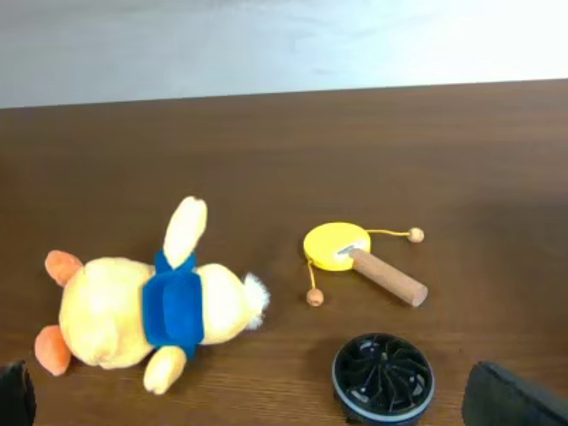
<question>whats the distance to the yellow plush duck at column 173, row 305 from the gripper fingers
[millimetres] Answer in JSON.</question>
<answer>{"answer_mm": 173}</answer>
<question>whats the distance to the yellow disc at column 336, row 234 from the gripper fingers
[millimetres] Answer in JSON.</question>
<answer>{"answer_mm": 264}</answer>
